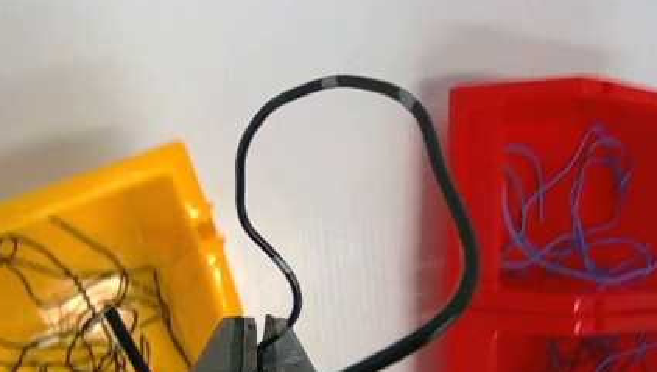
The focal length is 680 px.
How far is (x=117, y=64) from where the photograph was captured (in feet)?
1.010

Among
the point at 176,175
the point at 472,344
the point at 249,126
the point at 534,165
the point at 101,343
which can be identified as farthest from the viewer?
the point at 534,165

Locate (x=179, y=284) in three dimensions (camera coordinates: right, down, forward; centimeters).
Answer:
(-6.4, 4.2, 28.2)

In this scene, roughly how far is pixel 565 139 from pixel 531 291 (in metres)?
0.125

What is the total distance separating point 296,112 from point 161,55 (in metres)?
0.075

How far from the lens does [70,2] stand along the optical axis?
298mm

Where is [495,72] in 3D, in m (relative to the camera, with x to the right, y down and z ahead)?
(0.099, -0.067, 0.423)

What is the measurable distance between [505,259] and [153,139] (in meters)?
0.221

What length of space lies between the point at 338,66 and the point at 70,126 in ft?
0.472

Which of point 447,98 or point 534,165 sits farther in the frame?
point 534,165

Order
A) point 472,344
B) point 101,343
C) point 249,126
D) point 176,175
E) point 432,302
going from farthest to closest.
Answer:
point 432,302, point 472,344, point 249,126, point 101,343, point 176,175

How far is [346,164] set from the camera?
1.207ft

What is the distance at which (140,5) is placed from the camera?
0.314 m

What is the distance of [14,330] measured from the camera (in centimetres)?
27.6

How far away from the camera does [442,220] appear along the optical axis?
0.400 m

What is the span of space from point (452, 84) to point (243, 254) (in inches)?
6.38

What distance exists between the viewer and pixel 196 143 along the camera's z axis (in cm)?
32.6

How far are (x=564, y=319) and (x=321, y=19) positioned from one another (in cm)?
19.8

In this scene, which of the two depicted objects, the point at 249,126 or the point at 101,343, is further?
the point at 249,126

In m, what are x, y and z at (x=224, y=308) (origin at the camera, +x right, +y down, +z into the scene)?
(-0.039, 0.046, 0.251)

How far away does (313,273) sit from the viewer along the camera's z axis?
1.167 feet

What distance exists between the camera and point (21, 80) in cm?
28.6

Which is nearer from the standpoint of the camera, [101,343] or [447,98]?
[101,343]
